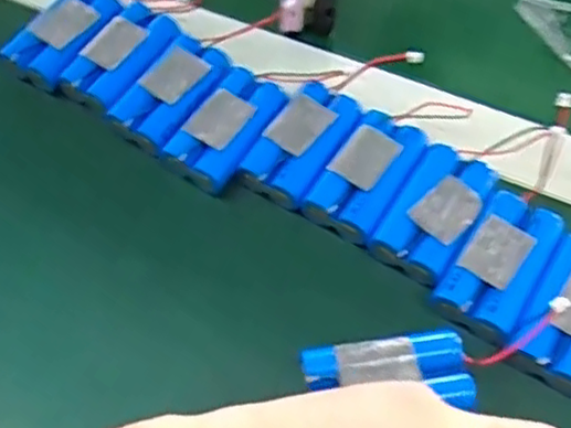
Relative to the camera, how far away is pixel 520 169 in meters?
0.353

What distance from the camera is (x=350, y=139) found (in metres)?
0.362

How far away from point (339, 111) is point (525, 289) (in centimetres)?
12.2

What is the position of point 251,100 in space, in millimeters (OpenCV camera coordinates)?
(-17, -56, 373)

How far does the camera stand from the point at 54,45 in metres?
0.388

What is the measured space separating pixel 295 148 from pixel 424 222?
0.071m

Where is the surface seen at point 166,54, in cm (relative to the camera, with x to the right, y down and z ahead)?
(-6.2, -8.3, 38.8)

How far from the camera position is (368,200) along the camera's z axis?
348 millimetres

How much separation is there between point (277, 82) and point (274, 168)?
0.053 meters

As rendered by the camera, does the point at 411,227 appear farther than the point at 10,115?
No

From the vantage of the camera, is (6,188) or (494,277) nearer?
(494,277)

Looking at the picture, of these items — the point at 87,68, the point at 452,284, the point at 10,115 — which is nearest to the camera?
the point at 452,284

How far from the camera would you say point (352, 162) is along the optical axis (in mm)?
356

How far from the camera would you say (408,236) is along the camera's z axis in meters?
0.338

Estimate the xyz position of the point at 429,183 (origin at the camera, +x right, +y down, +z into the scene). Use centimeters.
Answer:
(6.7, -1.4, 35.4)

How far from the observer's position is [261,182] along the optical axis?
351 millimetres

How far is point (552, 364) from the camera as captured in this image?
309mm

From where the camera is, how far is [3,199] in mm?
510

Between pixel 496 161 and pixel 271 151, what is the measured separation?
0.107 m

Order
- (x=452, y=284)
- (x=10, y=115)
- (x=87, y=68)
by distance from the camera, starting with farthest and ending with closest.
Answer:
(x=10, y=115), (x=87, y=68), (x=452, y=284)

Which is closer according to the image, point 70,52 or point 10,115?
point 70,52

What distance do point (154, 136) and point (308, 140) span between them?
0.075 metres

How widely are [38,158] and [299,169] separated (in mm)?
250
